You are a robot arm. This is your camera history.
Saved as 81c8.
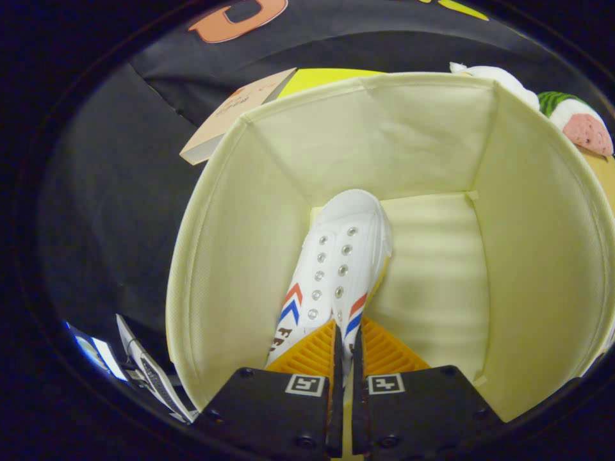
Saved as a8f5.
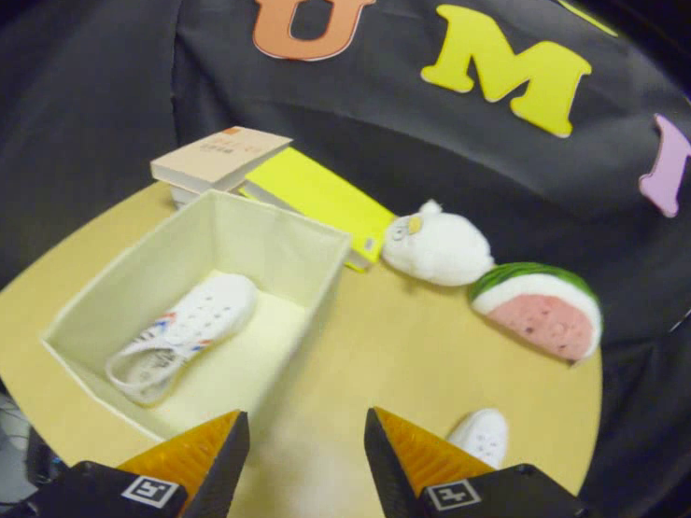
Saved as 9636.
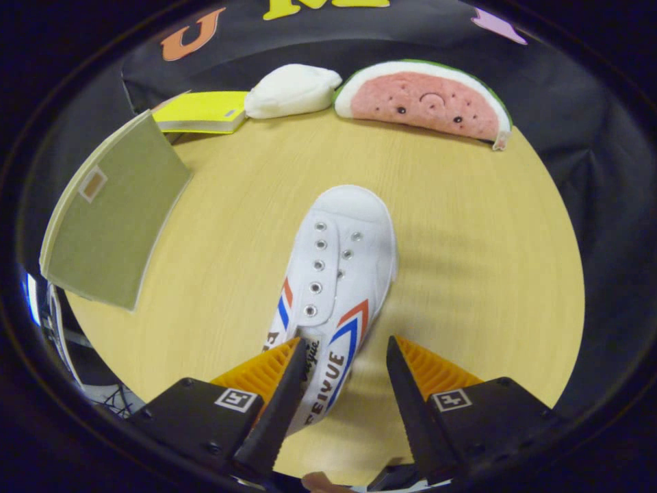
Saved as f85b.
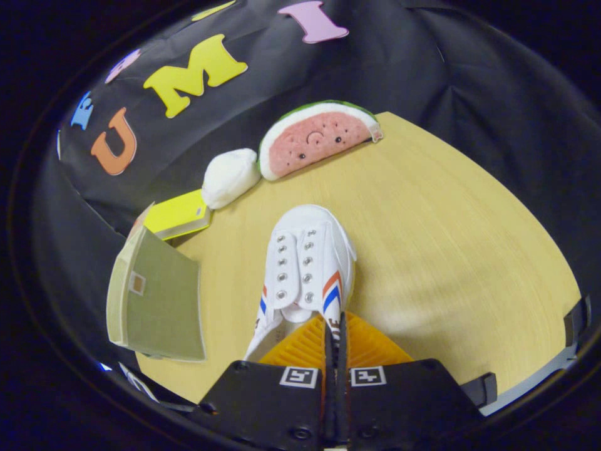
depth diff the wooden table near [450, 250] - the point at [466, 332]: 6.8 cm
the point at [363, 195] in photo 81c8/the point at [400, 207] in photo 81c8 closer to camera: the point at [363, 195] in photo 81c8
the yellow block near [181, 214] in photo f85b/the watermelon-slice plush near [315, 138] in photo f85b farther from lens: the yellow block
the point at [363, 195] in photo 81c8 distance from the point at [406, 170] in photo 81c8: 5.3 cm
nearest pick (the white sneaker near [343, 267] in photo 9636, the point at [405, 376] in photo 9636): the point at [405, 376] in photo 9636
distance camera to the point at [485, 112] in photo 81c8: 8.3 cm
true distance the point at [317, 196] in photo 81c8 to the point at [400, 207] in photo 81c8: 9.3 cm
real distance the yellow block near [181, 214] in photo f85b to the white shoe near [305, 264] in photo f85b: 51.3 cm
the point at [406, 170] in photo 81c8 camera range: 17.3 cm
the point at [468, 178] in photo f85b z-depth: 23.3 cm
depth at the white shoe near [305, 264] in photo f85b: 16.3 cm
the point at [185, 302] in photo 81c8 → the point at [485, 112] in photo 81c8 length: 25.6 cm
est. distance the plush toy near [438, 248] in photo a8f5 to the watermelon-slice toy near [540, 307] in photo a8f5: 21.8 cm
